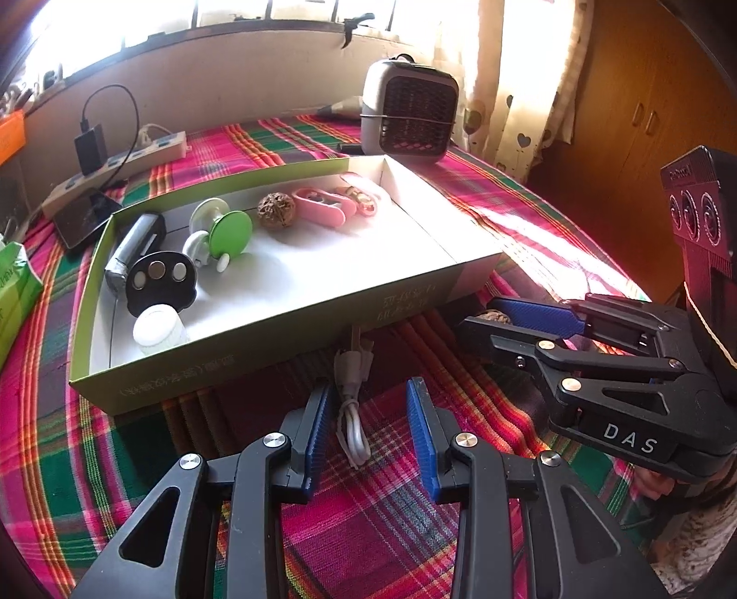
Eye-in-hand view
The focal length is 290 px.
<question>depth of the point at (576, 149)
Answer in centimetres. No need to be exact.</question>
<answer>69 centimeters from the camera.</answer>
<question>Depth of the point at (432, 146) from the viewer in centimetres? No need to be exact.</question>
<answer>Approximately 31 centimeters.</answer>
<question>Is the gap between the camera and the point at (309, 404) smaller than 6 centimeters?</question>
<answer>no</answer>
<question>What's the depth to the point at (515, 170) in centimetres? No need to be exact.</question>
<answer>It's roughly 80 centimeters from the lens.</answer>
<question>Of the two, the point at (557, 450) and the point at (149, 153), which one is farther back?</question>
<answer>the point at (149, 153)</answer>
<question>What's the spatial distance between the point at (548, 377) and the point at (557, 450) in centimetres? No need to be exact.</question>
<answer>approx 7 centimeters</answer>
